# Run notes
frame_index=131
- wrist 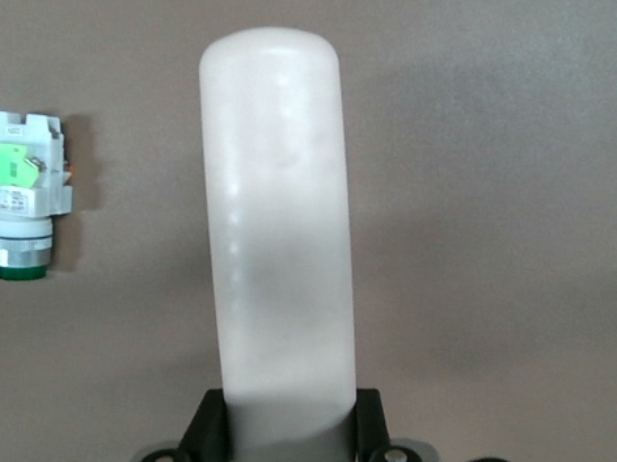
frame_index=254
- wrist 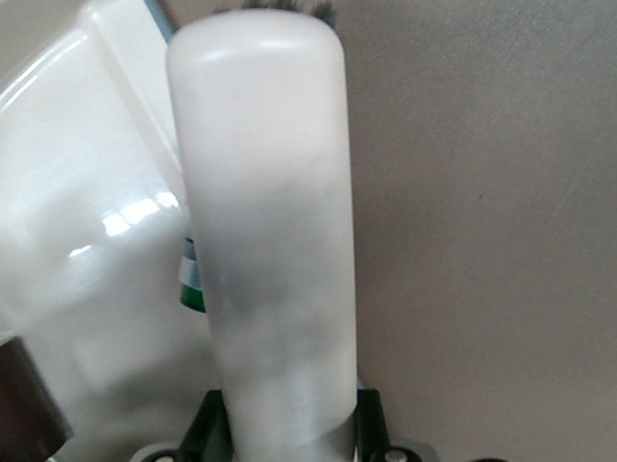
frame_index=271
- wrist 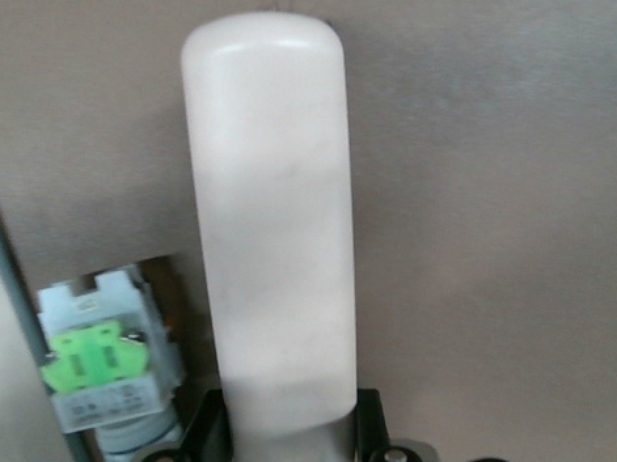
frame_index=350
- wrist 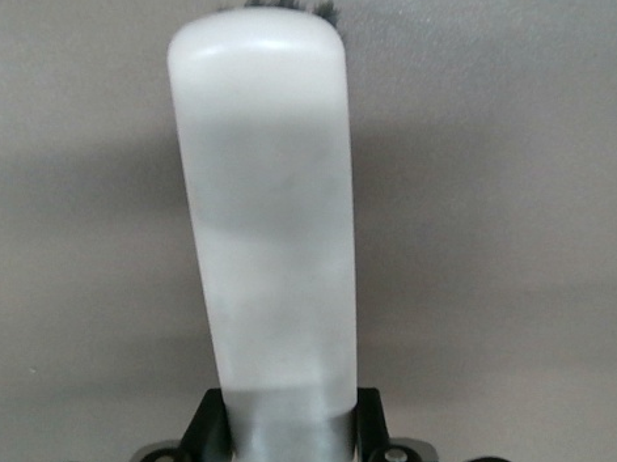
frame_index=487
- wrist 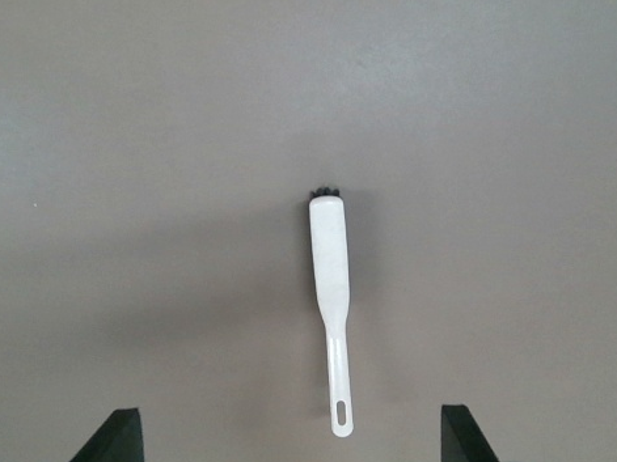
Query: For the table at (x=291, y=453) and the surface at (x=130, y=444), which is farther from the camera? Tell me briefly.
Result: The table at (x=291, y=453) is the farther one.
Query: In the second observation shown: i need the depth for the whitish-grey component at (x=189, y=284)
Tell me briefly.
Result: Somewhere near 17.7 centimeters.
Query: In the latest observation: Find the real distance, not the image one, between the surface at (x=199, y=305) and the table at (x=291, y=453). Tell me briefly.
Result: roughly 23.9 centimeters
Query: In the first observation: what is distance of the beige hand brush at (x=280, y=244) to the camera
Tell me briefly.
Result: It's roughly 13.4 centimeters from the lens.
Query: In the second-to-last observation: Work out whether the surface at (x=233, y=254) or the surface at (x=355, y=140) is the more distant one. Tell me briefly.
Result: I think the surface at (x=355, y=140).
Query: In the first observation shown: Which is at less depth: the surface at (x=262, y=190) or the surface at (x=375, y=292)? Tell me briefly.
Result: That's the surface at (x=262, y=190).
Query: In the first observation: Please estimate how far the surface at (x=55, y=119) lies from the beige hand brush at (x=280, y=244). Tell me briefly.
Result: ~18.8 centimeters
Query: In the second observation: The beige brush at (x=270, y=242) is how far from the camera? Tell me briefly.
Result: About 12.3 centimeters.
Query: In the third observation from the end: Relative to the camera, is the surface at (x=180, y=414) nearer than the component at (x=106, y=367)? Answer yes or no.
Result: no
